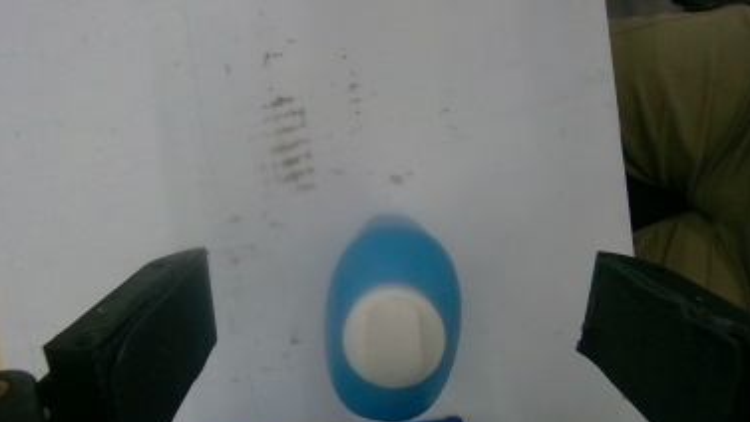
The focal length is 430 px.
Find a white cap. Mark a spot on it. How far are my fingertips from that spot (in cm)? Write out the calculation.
Where the fingertips would meet: at (393, 264), depth ≈ 11.2 cm
White cap: at (394, 335), depth ≈ 13.3 cm
Forward = object depth - fingertip depth = 13.3 - 11.2 = 2.1 cm
Right of the fingertips ≈ 0.2 cm
Down from the fingertips ≈ 2.3 cm
Straight-line distance = sqrt(forward^2 + right^2 + down^2) = sqrt(2.1^2 + 0.2^2 + 2.3^2) = 3.1 cm
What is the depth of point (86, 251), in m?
0.34
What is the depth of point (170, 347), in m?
0.08
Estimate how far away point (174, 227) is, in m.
0.33
